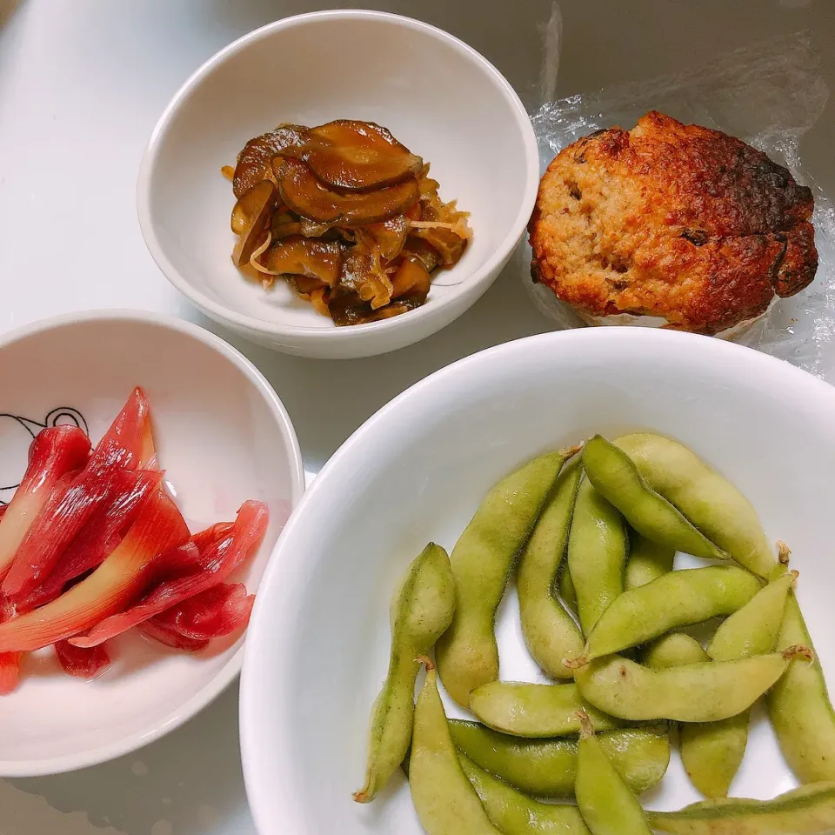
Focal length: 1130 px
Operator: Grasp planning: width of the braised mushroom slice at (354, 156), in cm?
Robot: 2.0 centimetres
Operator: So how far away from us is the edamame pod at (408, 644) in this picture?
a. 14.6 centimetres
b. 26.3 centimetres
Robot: b
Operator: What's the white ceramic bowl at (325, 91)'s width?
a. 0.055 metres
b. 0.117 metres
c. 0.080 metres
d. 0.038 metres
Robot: b
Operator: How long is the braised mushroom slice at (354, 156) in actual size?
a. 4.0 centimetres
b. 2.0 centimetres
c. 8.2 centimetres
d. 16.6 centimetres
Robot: a
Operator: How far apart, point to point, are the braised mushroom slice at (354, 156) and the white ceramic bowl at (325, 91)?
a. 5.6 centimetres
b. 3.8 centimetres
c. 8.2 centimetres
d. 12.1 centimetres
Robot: b
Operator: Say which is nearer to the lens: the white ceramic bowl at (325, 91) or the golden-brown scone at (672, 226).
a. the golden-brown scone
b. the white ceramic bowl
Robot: a
